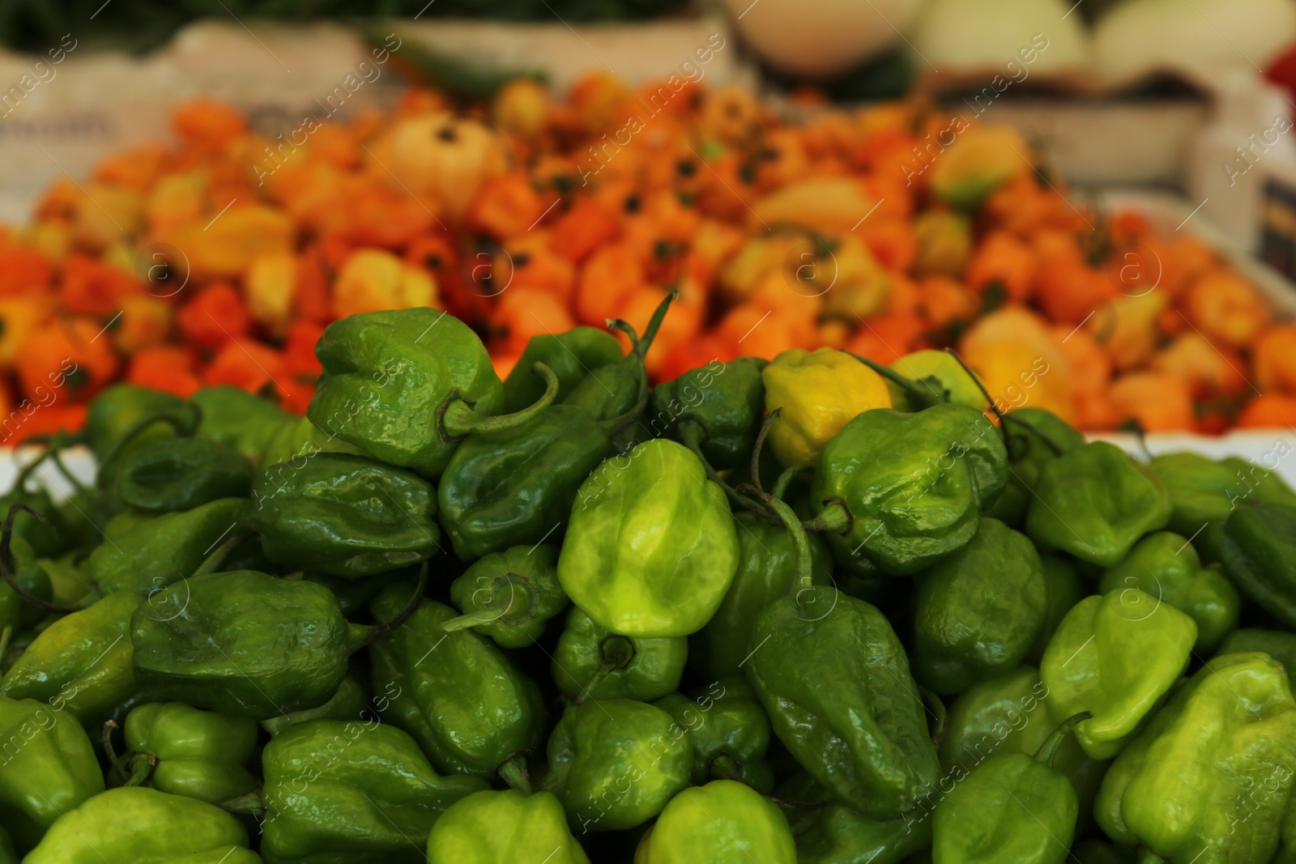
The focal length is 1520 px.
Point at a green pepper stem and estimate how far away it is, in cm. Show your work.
Pixel: (477, 423)
Endpoints: (437, 429), (557, 390)
Span in the image = √((557 − 437)² + (429 − 390)²) = 126 px
Physical span ≈ 3.0 cm
Depth = focal length × physical span ÷ span in the image = 1520 × 3.0 ÷ 126 = 36.2 cm
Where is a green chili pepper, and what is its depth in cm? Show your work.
Pixel: (410, 386)
Endpoints: (321, 376), (550, 402)
Span in the image = √((550 − 321)² + (402 − 376)²) = 230 px
Physical span ≈ 5.6 cm
Depth = focal length × physical span ÷ span in the image = 1520 × 5.6 ÷ 230 = 37.0 cm
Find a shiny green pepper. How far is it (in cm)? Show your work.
Pixel: (245, 643)
Endpoints: (131, 640), (364, 643)
Span in the image = √((364 − 131)² + (643 − 640)²) = 233 px
Physical span ≈ 5.4 cm
Depth = focal length × physical span ÷ span in the image = 1520 × 5.4 ÷ 233 = 35.2 cm
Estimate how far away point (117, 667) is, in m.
0.370
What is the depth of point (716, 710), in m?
0.357
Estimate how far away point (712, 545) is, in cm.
36.0
